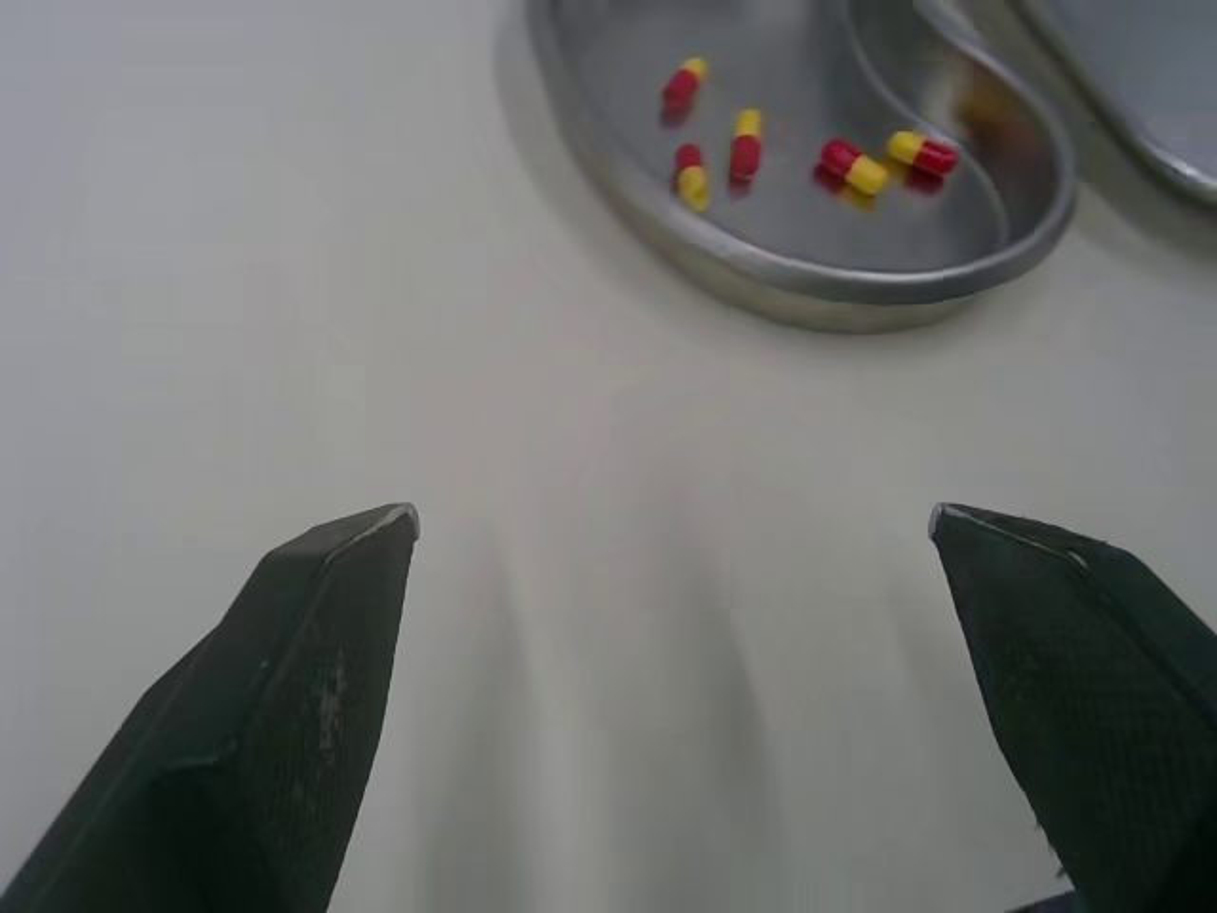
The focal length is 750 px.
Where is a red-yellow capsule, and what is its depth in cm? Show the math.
Pixel: (932, 156)
Opposite edges: (890, 140), (955, 165)
Size in the image = √((955 − 890)² + (165 − 140)²) = 70 px
Actual size ≈ 1.8 cm
Depth = focal length × actual size ÷ size in the image = 750 × 1.8 ÷ 70 = 19.3 cm
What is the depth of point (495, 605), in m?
0.137
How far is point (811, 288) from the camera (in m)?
0.158
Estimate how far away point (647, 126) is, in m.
0.200
